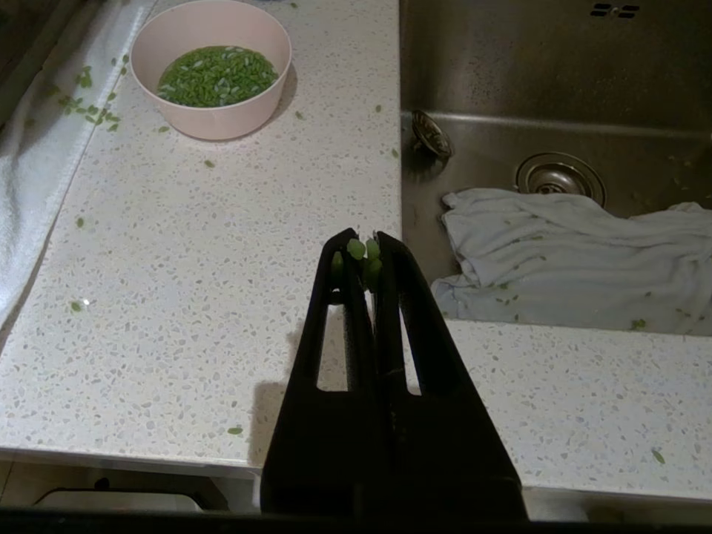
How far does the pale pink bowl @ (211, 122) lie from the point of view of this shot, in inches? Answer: 13.9 inches
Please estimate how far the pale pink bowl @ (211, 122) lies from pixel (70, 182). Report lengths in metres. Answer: 0.122 metres
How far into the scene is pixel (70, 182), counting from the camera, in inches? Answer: 14.0 inches
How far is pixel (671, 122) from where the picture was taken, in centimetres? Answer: 69.5 centimetres
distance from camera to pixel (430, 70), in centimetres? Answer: 63.4 centimetres
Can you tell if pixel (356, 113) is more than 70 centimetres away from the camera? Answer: no
